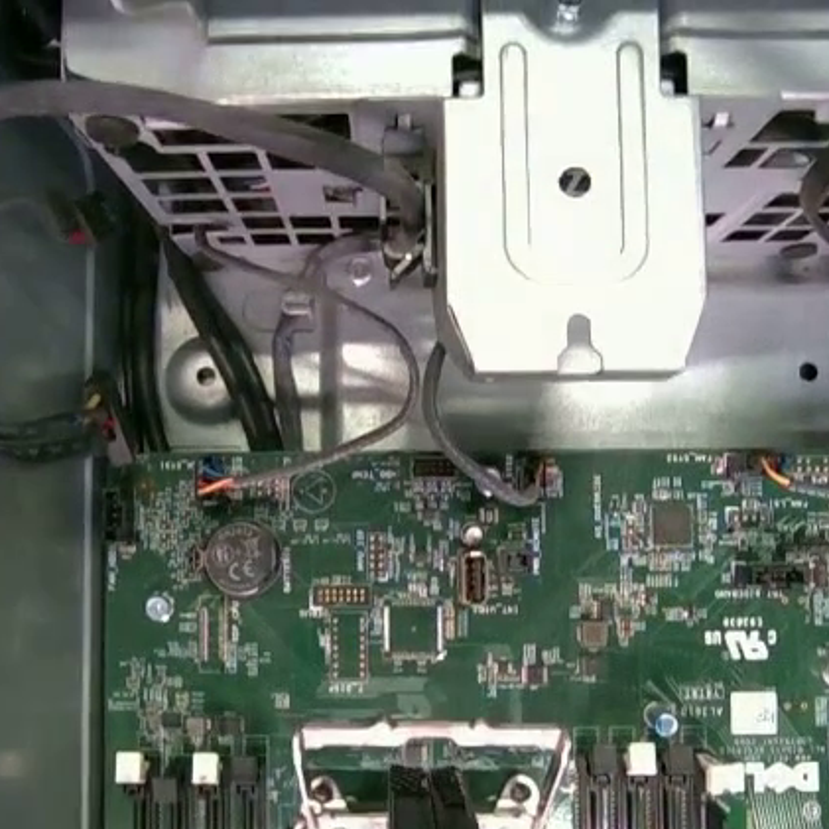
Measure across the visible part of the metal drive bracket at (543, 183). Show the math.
Actual size ≈ 4.8 cm
Edges: (440, 183), (700, 183)
Size in pixels = 700 - 440 = 260 px
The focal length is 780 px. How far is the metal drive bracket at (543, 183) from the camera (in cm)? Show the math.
Distance = focal length × actual size / size in pixels = 780 × 4.8 / 260 = 14.4 cm
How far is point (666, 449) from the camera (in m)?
0.223
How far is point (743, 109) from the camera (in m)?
0.152
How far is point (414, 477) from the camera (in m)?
0.223
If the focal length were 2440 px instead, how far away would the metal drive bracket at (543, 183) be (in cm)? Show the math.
Distance = focal length × actual size / size in pixels = 2440 × 4.8 / 260 = 45.0 cm
